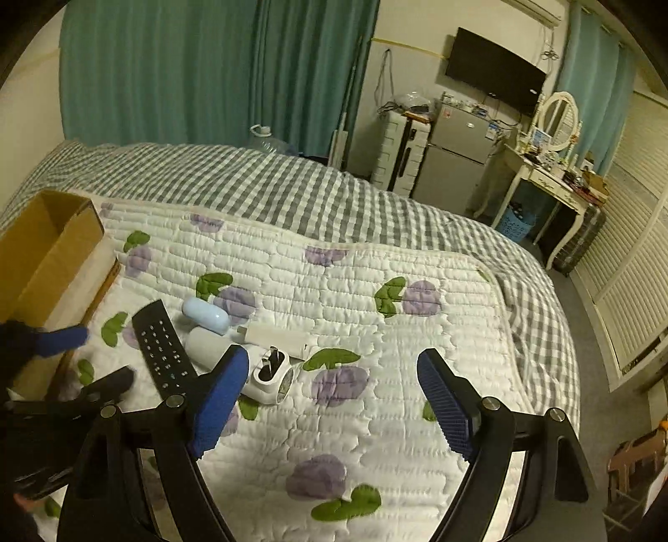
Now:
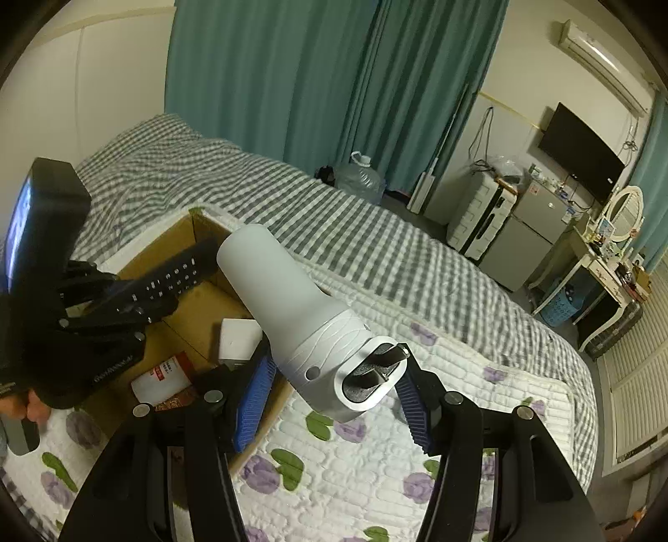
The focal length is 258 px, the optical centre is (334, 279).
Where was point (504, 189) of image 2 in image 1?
[413, 120]
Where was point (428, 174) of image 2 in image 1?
[340, 130]
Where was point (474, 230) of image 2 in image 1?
[394, 169]
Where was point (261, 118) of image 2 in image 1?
[157, 120]
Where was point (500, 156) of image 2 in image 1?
[408, 94]
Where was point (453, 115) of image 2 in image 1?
[352, 68]
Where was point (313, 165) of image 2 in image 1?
hidden
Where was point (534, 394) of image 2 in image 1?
[408, 273]
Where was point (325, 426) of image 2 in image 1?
[115, 333]
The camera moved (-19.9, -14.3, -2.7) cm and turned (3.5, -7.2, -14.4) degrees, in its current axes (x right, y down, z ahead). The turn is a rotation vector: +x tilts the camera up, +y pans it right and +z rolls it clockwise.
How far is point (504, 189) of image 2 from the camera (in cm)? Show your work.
Match in image 1: (413, 120)
Lens distortion: too large to triangulate
Estimated depth ≈ 122.5 cm
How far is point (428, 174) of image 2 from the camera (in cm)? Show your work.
Match in image 1: (340, 130)
Lens distortion: too large to triangulate
Estimated depth ≈ 181.3 cm
